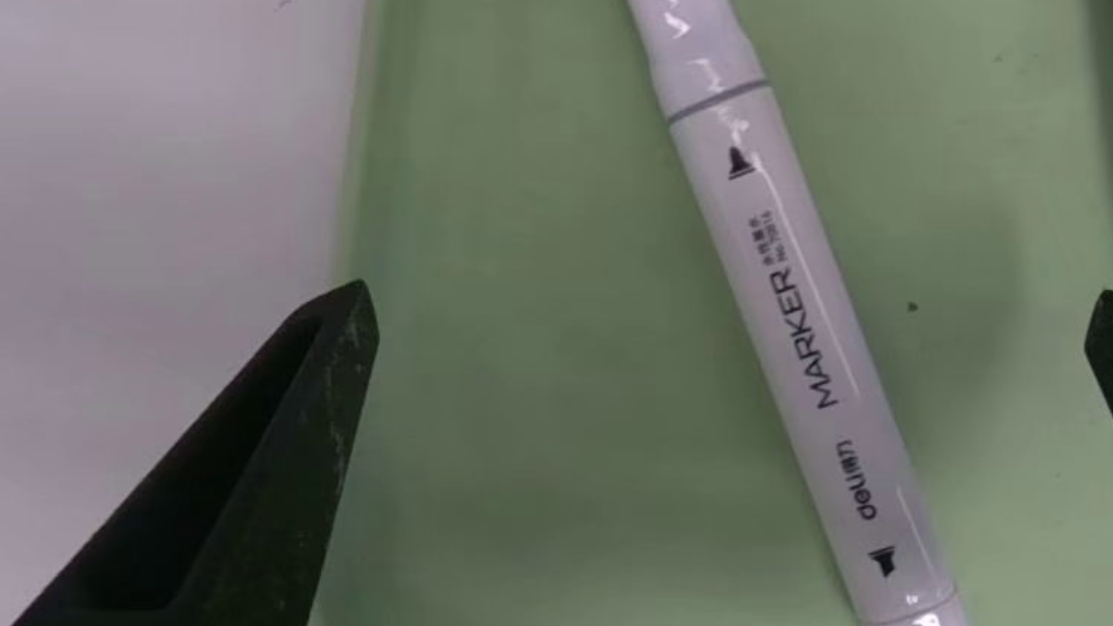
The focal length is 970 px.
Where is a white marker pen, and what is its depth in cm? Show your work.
Location: (711, 85)
Opposite edges: (760, 356), (855, 320)
Size in the image = √((855 − 760)² + (356 − 320)²) = 102 px
Actual size ≈ 1.5 cm
Distance = focal length × actual size / size in the image = 970 × 1.5 / 102 = 14.3 cm
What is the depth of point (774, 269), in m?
0.140
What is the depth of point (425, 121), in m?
0.155
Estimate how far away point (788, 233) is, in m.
0.138
